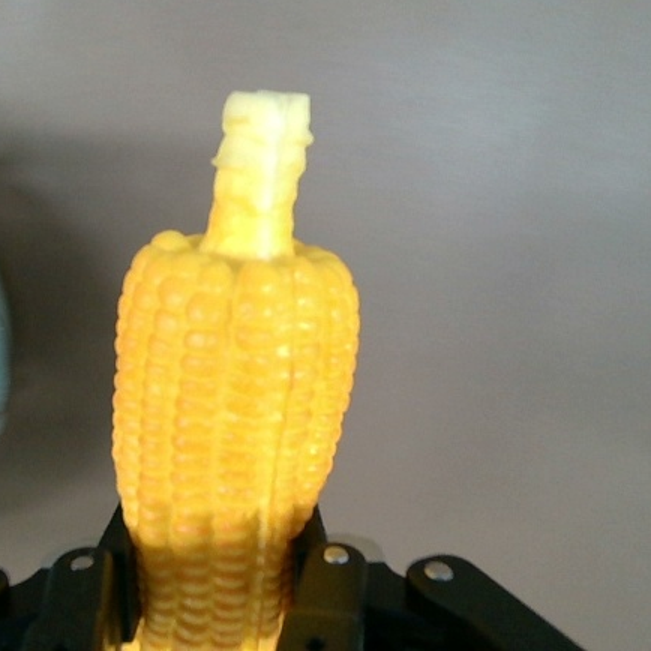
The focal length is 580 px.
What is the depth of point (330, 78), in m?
0.33
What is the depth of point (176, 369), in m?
0.11
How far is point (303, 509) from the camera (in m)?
0.12
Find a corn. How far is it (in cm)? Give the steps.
Position in the image: (234, 440)
Edge pixels: (116, 366), (353, 378)
Apparent size = √((353 − 116)² + (378 − 366)²) = 237 px
Real size ≈ 4.9 cm
Depth = focal length × real size ÷ apparent size = 580 × 4.9 ÷ 237 = 12.0 cm
